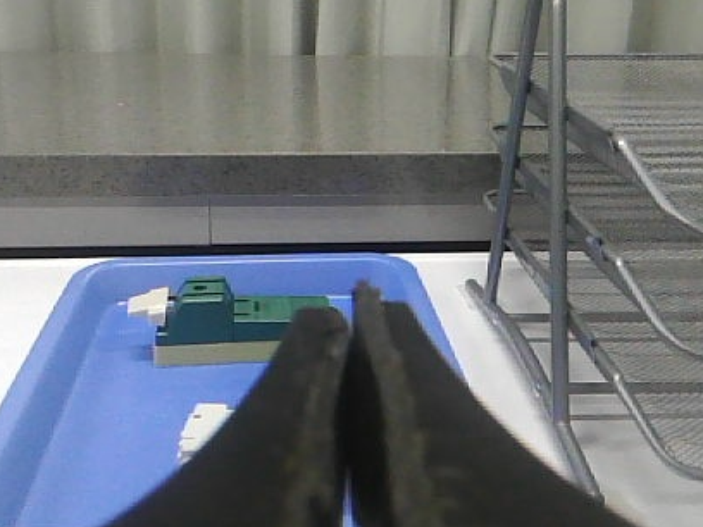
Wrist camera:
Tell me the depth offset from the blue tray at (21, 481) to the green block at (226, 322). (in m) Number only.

0.123

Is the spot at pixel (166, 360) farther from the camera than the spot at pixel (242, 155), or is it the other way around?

spot at pixel (242, 155)

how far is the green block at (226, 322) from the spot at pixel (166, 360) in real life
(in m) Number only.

0.046

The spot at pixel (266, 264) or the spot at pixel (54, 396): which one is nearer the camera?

spot at pixel (54, 396)

